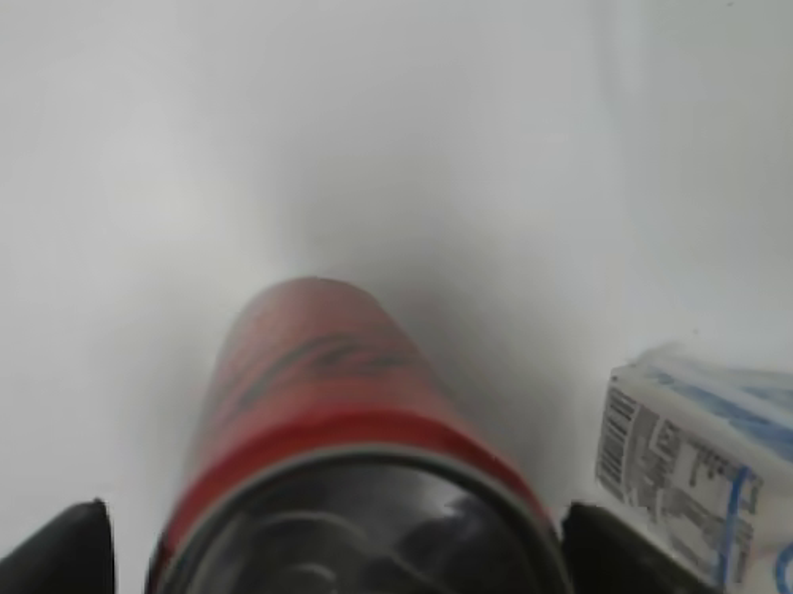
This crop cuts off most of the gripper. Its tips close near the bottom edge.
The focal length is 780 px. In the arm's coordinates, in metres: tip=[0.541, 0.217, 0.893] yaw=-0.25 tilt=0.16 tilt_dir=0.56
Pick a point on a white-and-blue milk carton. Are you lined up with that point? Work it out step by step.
White-and-blue milk carton: pixel (724, 483)
Spot straight below the gripper: (336, 568)
Error right in the image: about 0.093 m
Error up in the image: about -0.008 m, after correcting for the viewing angle (in raw pixels, the point is above the landing spot)
Image right, in the arm's axes = (cos(yaw), sin(yaw)) = (cos(-0.25), sin(-0.25)) = (0.969, -0.247)
Image up, in the arm's axes = (-sin(yaw), cos(yaw)) = (0.247, 0.969)
Move = error right * image right + error up * image up = 0.093 * (0.969, -0.247) + (-0.008) * (0.247, 0.969) = (0.088, -0.031) m
New position = tip + move = (0.541, 0.217) + (0.088, -0.031) = (0.629, 0.186) m
Length of the move = sqrt(0.088^2 + (-0.031)^2) = 0.093 m
Lined up (within 0.02 m)? 0.093 >= 0.02, so no
